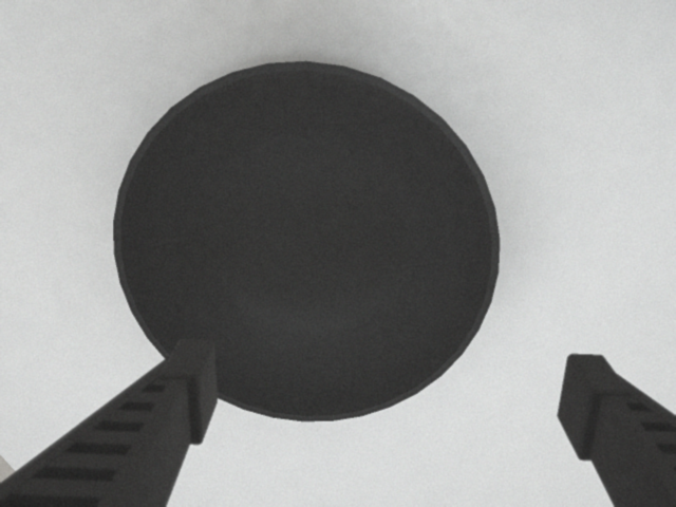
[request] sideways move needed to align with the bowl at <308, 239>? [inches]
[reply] Left 1.1 inches
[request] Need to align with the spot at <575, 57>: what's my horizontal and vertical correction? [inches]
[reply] Right 2.9 inches, up 2.4 inches
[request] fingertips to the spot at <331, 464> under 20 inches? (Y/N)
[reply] Y
